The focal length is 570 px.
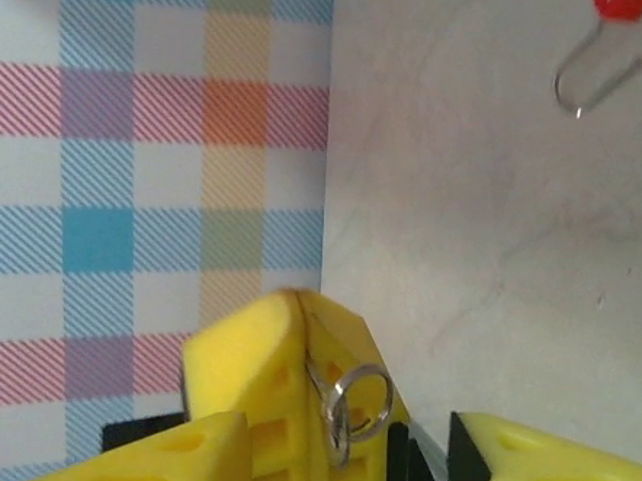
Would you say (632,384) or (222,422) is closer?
(222,422)

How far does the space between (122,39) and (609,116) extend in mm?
622

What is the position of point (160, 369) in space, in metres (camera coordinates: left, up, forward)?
(0.222, -0.179, 0.803)

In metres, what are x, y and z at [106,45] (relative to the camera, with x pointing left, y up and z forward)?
(0.269, 0.245, 0.718)

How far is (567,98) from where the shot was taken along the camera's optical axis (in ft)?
1.040

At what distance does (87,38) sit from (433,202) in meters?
0.502

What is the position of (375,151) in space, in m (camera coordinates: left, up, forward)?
(-0.058, 0.094, 0.602)

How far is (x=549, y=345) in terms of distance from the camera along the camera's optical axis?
33.5cm

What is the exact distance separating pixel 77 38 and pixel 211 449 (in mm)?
747

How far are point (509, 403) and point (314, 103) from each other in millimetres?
539

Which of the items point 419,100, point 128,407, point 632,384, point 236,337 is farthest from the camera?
point 128,407

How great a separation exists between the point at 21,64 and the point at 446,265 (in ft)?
1.879

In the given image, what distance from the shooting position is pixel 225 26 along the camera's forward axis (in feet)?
2.476

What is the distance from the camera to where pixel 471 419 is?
85 millimetres

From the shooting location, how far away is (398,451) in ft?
0.465

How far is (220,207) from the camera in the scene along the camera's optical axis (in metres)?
0.790

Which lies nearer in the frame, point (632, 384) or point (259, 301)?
point (259, 301)

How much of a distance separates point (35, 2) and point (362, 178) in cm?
45.1

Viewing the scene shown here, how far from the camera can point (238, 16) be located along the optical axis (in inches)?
29.81

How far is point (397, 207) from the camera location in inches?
21.56

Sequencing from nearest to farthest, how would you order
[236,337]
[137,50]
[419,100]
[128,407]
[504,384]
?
[236,337] → [504,384] → [419,100] → [137,50] → [128,407]

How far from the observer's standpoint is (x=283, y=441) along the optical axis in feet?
0.424

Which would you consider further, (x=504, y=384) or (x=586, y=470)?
(x=504, y=384)
